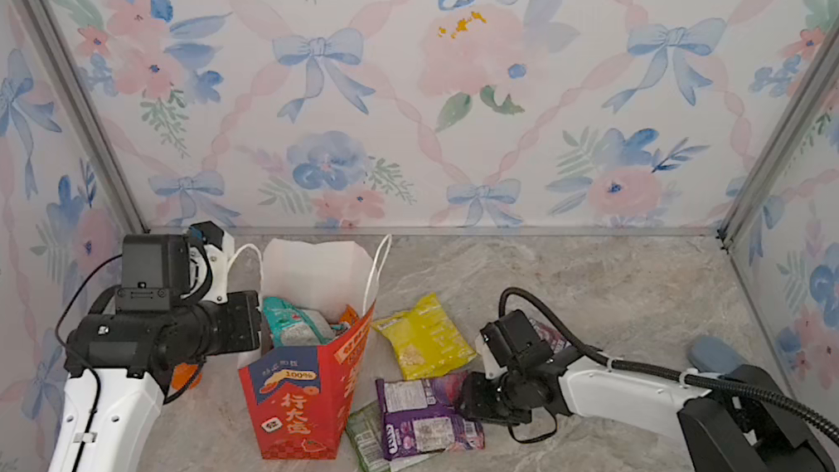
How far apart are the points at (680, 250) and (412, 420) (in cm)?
65.8
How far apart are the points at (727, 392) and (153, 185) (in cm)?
103.5
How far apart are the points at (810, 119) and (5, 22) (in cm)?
125.1
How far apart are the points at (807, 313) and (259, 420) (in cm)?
91.6
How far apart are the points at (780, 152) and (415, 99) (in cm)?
64.6
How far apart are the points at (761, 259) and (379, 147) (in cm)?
76.0
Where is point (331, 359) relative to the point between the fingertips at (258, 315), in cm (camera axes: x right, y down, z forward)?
9.3, 5.4, -1.5
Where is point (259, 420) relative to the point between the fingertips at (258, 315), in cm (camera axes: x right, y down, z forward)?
-1.0, 14.1, 4.8
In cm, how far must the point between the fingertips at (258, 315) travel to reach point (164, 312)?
21.7
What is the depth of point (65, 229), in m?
1.016
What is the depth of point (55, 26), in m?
0.927
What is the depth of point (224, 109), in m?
1.057
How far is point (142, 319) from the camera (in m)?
0.522
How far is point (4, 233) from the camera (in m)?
0.859
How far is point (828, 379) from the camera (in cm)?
99.4
